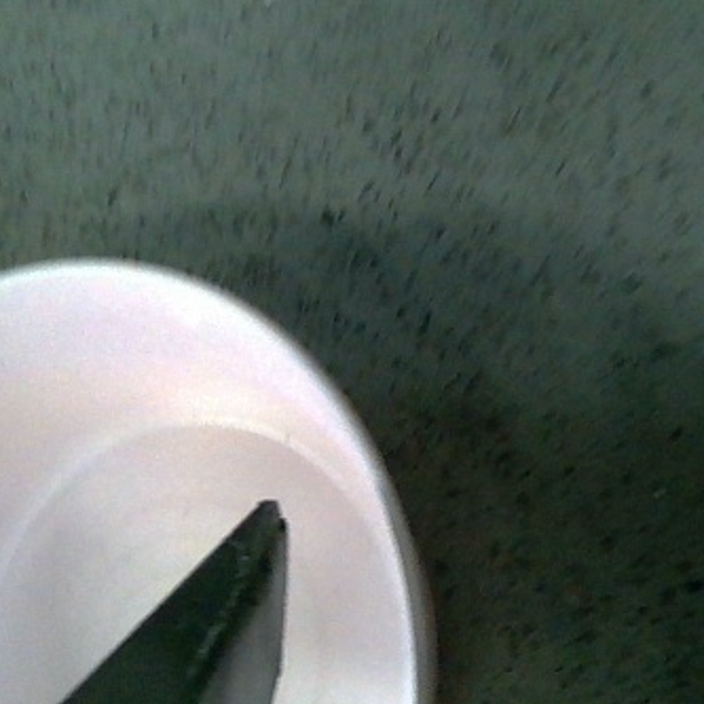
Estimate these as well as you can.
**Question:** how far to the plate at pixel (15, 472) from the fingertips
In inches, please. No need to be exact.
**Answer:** Distance from the claw tips to the plate at pixel (15, 472) is estimated at 4 in.

